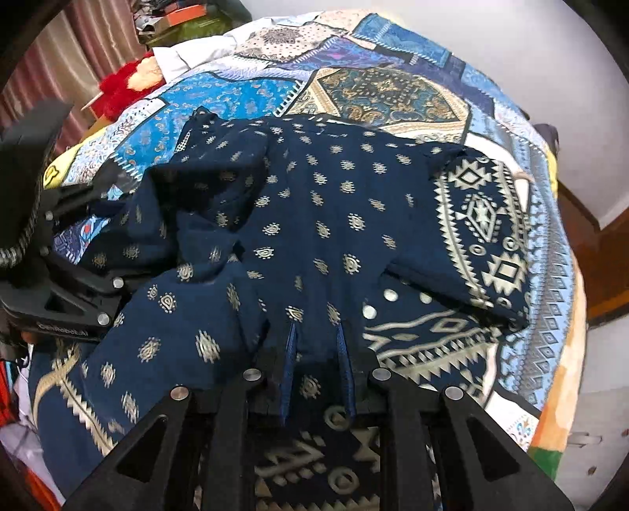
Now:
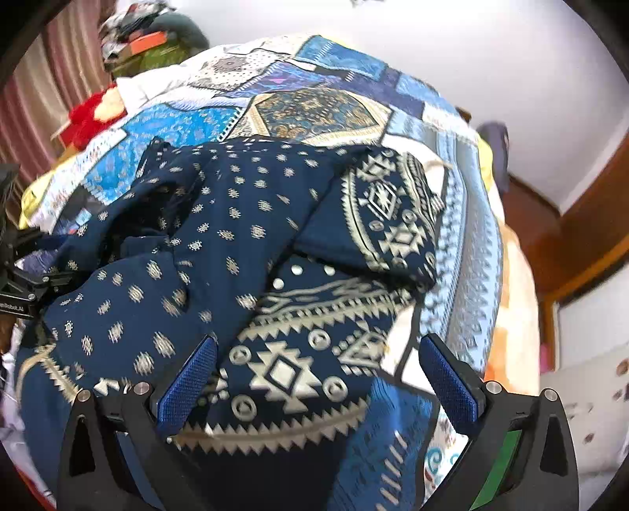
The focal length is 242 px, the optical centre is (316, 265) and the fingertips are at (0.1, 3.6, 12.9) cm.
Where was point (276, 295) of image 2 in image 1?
[371, 331]
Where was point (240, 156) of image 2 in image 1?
[314, 141]
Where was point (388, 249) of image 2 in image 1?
[492, 284]
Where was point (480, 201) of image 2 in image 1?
[554, 222]
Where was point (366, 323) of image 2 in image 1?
[469, 372]
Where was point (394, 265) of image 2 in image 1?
[497, 304]
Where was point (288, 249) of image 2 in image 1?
[383, 271]
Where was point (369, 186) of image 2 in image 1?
[466, 197]
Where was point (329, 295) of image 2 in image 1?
[429, 333]
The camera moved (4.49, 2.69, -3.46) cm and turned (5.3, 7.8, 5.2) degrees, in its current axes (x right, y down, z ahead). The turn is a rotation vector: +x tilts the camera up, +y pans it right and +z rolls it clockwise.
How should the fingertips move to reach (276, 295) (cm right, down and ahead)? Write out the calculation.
Same point in image 1: (371, 331)
Lens distortion: small
With the camera's turn undone = (371, 331) rotated by (-5.3, -7.8, -5.2) degrees = (345, 350)
Parallax in x = 345 − 276 = 69 px
Pixels from centre = 345 − 316 = 29 px
Depth = (focal length × move right − pixels from centre × move ahead) / parallax = (242 × 4.49 − 29 × (-3.46)) / 69 = (1086.58 − (-100.34)) / 69 = 1186.92 / 69 = 17.2 cm
Right of the camera = (x − centre x) × depth / focal length = (276 − 316) × 17.2 / 242 = -2.8 cm
Down from the camera = (y − centre y) × depth / focal length = (295 − 265) × 17.2 / 242 = 2.1 cm
From the fingertips = (right, down, depth) − fingertips = (-2.8, 2.1, 17.2) − (0.1, 3.6, 12.9) = (-2.9, -1.5, 4.3) cm
Between the fingers? no
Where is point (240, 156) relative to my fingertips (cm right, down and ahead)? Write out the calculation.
Same point in image 1: (314, 141)
Lens distortion: too large to triangulate
Estimated depth ≈ 23.1 cm
Right of the camera ≈ -8.2 cm
Down from the camera ≈ -11.7 cm
From the fingertips = (right, down, depth) − fingertips = (-8.2, -11.7, 23.1) − (0.1, 3.6, 12.9) = (-8.3, -15.3, 10.2) cm
Between the fingers? no
